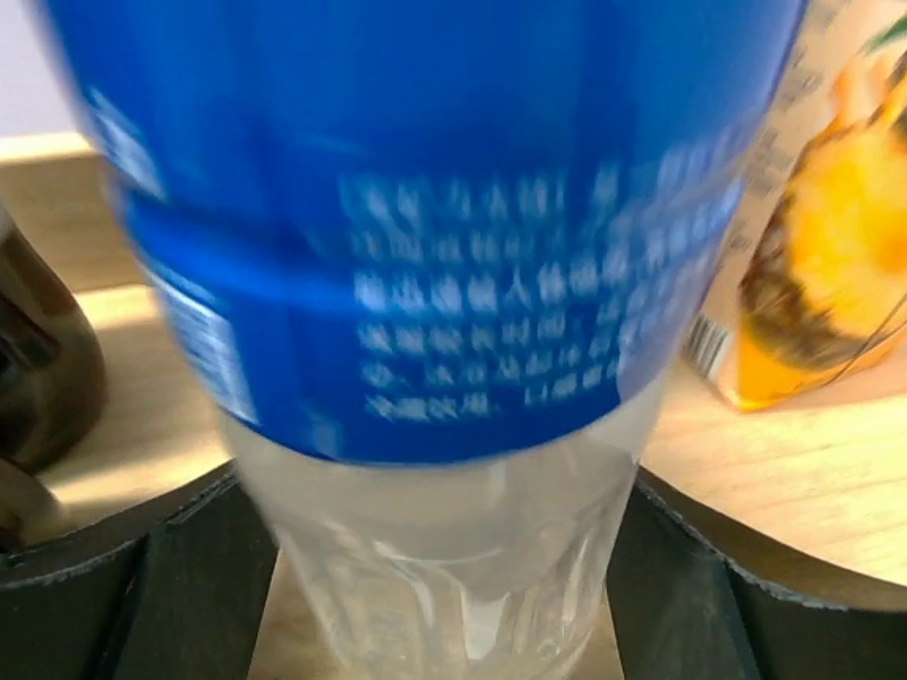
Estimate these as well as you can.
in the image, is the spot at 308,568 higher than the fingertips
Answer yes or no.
No

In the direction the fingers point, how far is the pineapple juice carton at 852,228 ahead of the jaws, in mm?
39 millimeters

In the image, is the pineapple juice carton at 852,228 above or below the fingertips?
Above

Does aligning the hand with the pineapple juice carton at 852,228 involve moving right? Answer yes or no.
Yes

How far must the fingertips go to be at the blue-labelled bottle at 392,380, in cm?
9.3 centimeters

